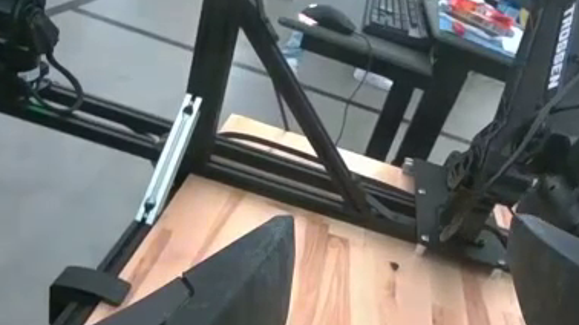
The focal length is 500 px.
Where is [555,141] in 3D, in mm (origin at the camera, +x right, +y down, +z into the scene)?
(231, -18, 405)

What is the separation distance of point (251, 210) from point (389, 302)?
0.20m

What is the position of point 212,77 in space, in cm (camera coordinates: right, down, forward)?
(-8.5, -9.7, 57.8)

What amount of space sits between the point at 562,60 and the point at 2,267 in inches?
61.29

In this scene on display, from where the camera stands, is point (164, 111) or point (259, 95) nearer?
point (164, 111)

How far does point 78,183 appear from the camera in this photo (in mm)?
1880

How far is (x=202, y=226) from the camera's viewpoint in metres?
0.58

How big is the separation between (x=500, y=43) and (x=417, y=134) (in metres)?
0.28

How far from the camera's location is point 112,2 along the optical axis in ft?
10.90

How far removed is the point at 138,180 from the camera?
1.96m

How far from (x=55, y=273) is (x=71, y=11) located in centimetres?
201.4

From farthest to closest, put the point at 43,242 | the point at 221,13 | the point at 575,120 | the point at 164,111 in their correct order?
the point at 164,111 > the point at 43,242 > the point at 221,13 > the point at 575,120

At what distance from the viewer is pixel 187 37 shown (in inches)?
125.00

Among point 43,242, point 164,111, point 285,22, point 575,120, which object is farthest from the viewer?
point 164,111

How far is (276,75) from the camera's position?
1.849 feet

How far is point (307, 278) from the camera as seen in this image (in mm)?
546

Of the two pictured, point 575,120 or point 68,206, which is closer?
point 575,120

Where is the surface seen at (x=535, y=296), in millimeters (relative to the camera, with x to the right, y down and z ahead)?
(46, 25, 88)

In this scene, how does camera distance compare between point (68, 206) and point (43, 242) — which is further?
point (68, 206)

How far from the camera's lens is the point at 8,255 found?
1.56m

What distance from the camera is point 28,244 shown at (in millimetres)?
1604

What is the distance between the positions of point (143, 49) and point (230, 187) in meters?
2.43

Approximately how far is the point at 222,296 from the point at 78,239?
5.662ft
